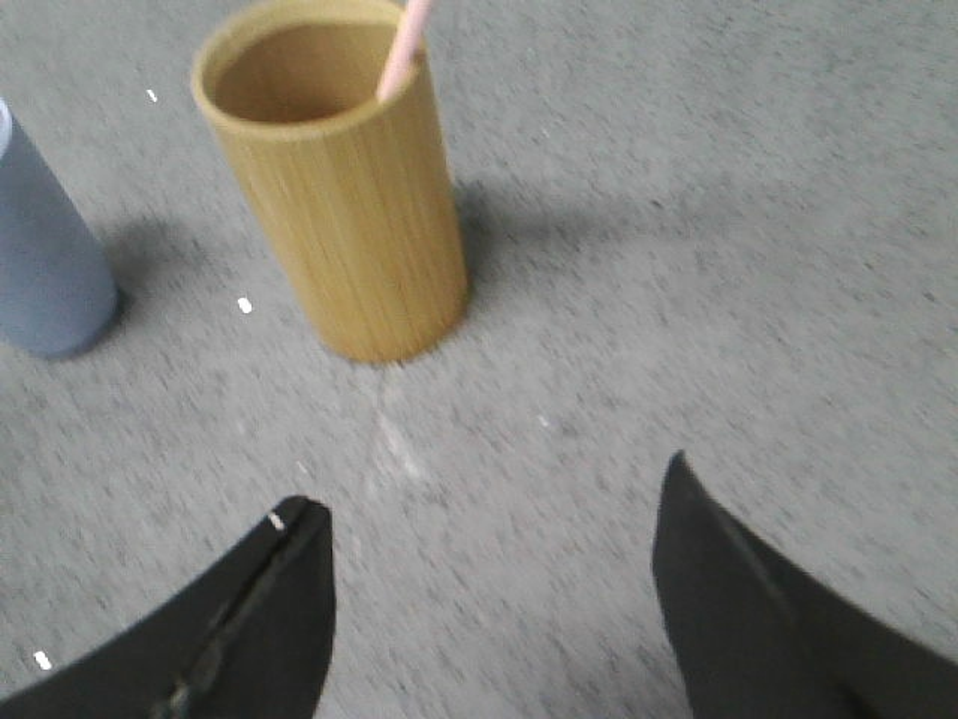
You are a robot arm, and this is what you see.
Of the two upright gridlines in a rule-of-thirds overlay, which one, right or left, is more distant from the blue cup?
right
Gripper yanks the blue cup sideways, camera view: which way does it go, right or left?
right
